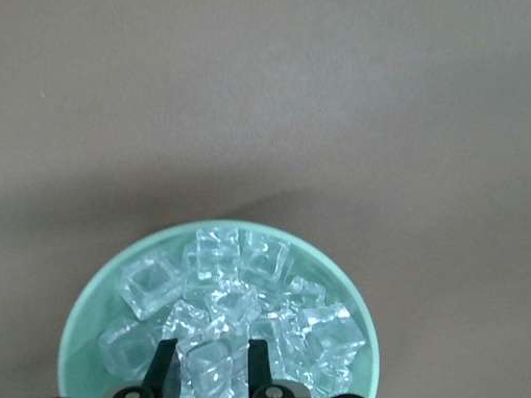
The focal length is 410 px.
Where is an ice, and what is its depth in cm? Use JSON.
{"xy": [149, 283], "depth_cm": 18.2}
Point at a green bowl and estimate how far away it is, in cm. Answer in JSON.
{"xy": [85, 380], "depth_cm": 17.8}
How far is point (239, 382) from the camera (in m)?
0.18
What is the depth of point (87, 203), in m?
0.21
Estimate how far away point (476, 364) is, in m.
0.23
